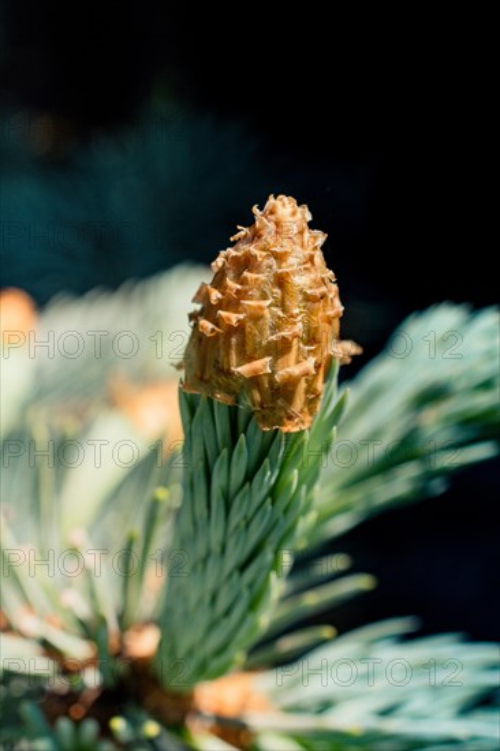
the depth at the pine branch @ (232, 534) in m? Roughly is fine. Answer: 0.08
